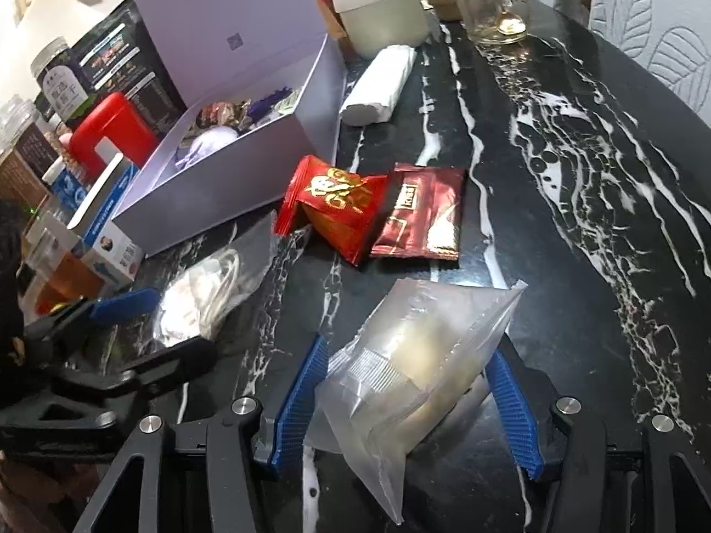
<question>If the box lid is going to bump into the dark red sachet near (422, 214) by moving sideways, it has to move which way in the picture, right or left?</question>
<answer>right</answer>
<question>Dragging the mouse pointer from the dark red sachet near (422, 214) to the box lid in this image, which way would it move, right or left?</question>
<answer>left</answer>
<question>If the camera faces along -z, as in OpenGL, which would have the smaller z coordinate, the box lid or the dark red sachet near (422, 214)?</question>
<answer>the box lid</answer>
